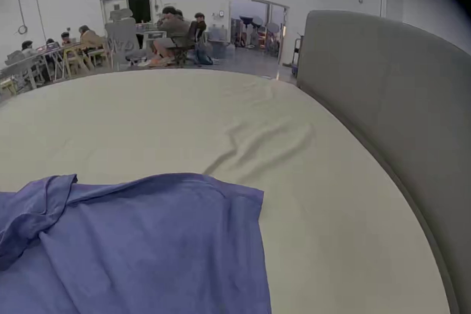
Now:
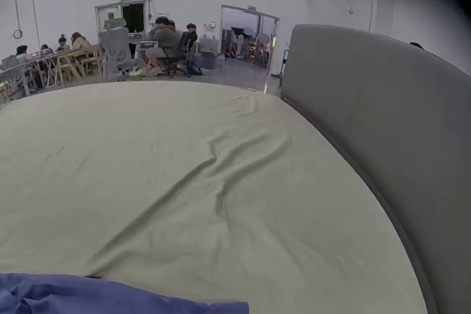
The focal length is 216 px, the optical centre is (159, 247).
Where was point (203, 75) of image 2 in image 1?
[213, 65]
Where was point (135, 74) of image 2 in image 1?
[144, 64]
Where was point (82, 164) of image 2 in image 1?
[93, 157]
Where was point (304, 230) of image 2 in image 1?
[331, 229]
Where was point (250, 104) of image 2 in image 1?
[266, 93]
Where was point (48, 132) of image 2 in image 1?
[56, 124]
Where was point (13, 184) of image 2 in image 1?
[20, 180]
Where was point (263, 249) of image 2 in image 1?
[289, 249]
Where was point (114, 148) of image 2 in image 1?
[126, 139]
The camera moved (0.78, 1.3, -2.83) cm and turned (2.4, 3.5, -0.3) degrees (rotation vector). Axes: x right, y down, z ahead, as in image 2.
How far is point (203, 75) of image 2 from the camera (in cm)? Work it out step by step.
Same point in image 1: (213, 65)
Lens distortion: too large to triangulate
Estimated depth ~ 348.2 cm
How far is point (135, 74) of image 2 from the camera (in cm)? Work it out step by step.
Same point in image 1: (144, 64)
Lens distortion: too large to triangulate
Estimated depth ~ 298.5 cm
